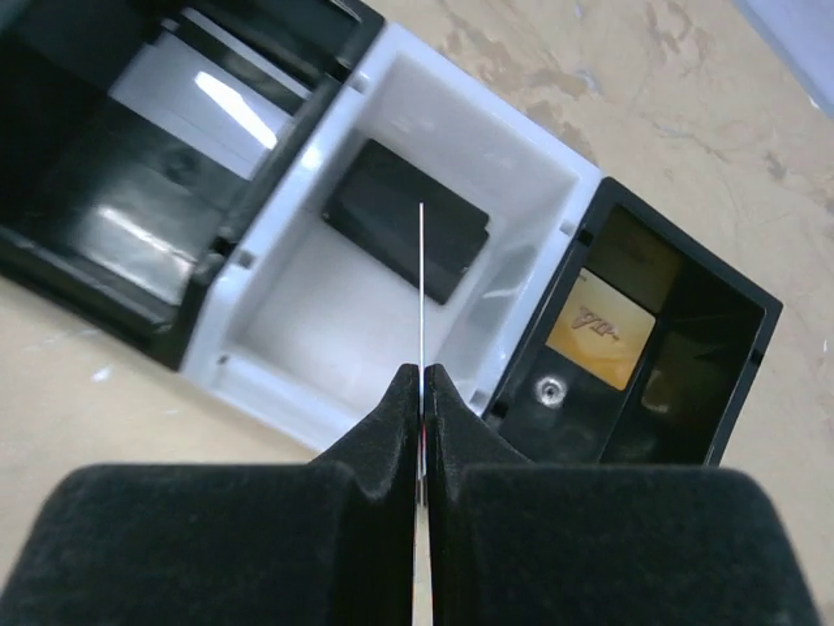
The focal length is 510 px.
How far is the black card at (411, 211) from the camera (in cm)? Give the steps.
Physical size ≈ 5.7 cm
Opposite edges: (379, 260), (433, 180)
Size in the image = √((433 − 379)² + (260 − 180)²) = 97 px
Depth = focal length × physical size ÷ size in the image = 510 × 5.7 ÷ 97 = 30.0 cm
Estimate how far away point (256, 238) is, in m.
0.199
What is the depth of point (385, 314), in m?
0.287
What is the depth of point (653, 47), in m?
0.350
